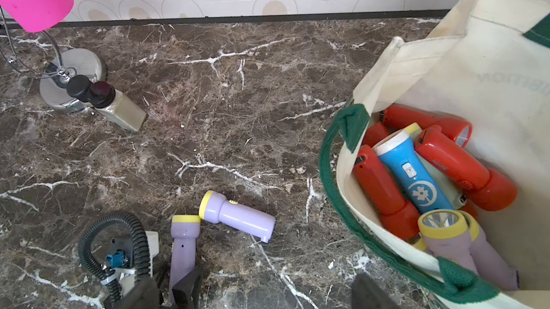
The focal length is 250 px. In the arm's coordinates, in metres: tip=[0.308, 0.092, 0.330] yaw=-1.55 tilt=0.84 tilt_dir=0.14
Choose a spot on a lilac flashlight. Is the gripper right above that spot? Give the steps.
Lilac flashlight: at (219, 209)
Where the gripper would land: (281, 261)
Offset right in the image ≈ -0.093 m
Offset up in the image ≈ 0.070 m
Image right, in the arm's axes = (cos(yaw), sin(yaw)) = (cos(-1.55), sin(-1.55)) = (0.021, -1.000)
Image up, in the arm's axes = (-sin(yaw), cos(yaw)) = (1.000, 0.021)
Move = offset right * image right + offset up * image up = -0.093 * (0.021, -1.000) + 0.070 * (1.000, 0.021) = (0.068, 0.094) m
Target = tip + move = (0.308, 0.092) + (0.068, 0.094) = (0.376, 0.186) m
Length of the move = sqrt(0.068^2 + 0.094^2) = 0.116 m
Lined up (within 0.02 m)? 0.116 >= 0.02, so no
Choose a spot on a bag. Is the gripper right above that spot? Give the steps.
Bag: at (508, 66)
Where the gripper would land: (281, 261)
Offset right in the image ≈ 0.264 m
Offset up in the image ≈ 0.196 m
Image right, in the arm's axes = (cos(yaw), sin(yaw)) = (cos(-1.55), sin(-1.55)) = (0.021, -1.000)
Image up, in the arm's axes = (-sin(yaw), cos(yaw)) = (1.000, 0.021)
Move = offset right * image right + offset up * image up = 0.264 * (0.021, -1.000) + 0.196 * (1.000, 0.021) = (0.202, -0.260) m
Target = tip + move = (0.308, 0.092) + (0.202, -0.260) = (0.510, -0.168) m
Length of the move = sqrt(0.202^2 + (-0.260)^2) = 0.329 m
Lined up (within 0.02 m)? 0.329 >= 0.02, so no
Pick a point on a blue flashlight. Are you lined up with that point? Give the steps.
Blue flashlight: at (396, 153)
Where the gripper would land: (281, 261)
Offset right in the image ≈ 0.156 m
Offset up in the image ≈ 0.125 m
Image right, in the arm's axes = (cos(yaw), sin(yaw)) = (cos(-1.55), sin(-1.55)) = (0.021, -1.000)
Image up, in the arm's axes = (-sin(yaw), cos(yaw)) = (1.000, 0.021)
Move = offset right * image right + offset up * image up = 0.156 * (0.021, -1.000) + 0.125 * (1.000, 0.021) = (0.128, -0.153) m
Target = tip + move = (0.308, 0.092) + (0.128, -0.153) = (0.436, -0.061) m
Length of the move = sqrt(0.128^2 + (-0.153)^2) = 0.199 m
Lined up (within 0.02 m)? 0.199 >= 0.02, so no
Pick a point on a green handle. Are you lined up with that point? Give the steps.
Green handle: at (464, 287)
Where the gripper would land: (281, 261)
Offset right in the image ≈ 0.136 m
Offset up in the image ≈ -0.009 m
Image right, in the arm's axes = (cos(yaw), sin(yaw)) = (cos(-1.55), sin(-1.55)) = (0.021, -1.000)
Image up, in the arm's axes = (-sin(yaw), cos(yaw)) = (1.000, 0.021)
Move = offset right * image right + offset up * image up = 0.136 * (0.021, -1.000) + (-0.009) * (1.000, 0.021) = (-0.006, -0.136) m
Target = tip + move = (0.308, 0.092) + (-0.006, -0.136) = (0.302, -0.044) m
Length of the move = sqrt((-0.006)^2 + (-0.136)^2) = 0.136 m
Lined up (within 0.02 m)? 0.136 >= 0.02, so no
